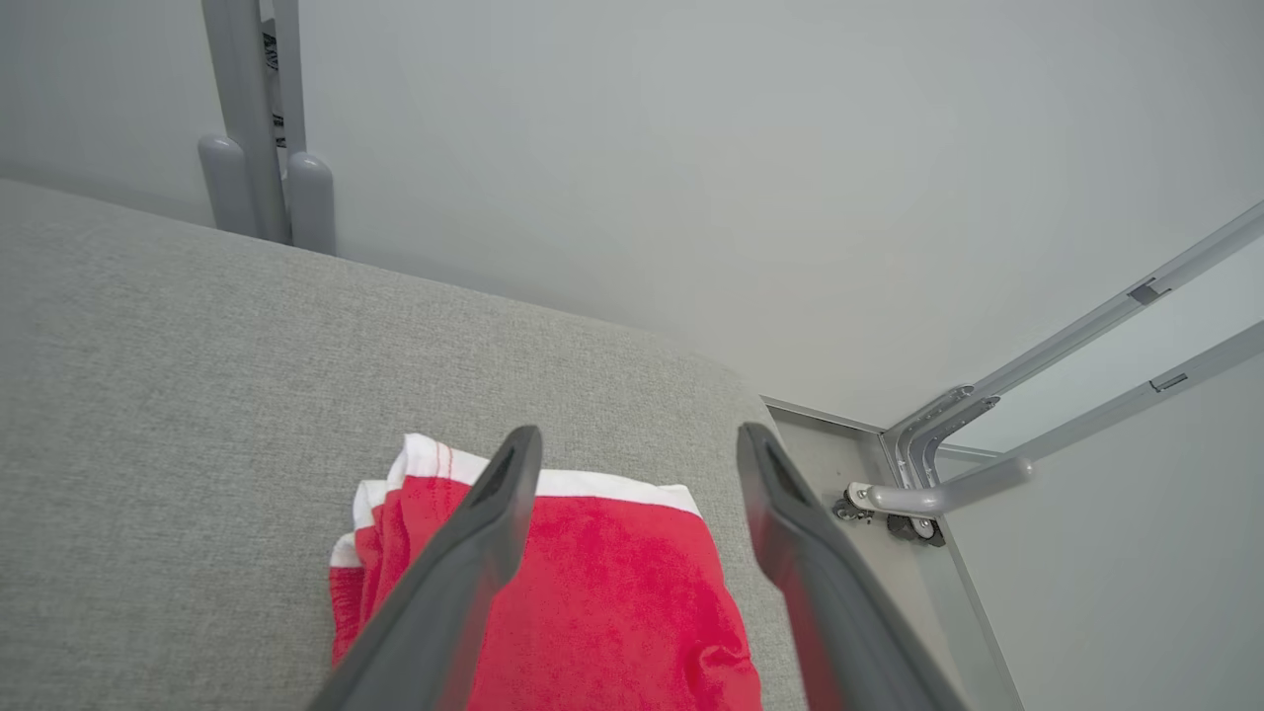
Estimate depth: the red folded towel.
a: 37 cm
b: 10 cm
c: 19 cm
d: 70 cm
c
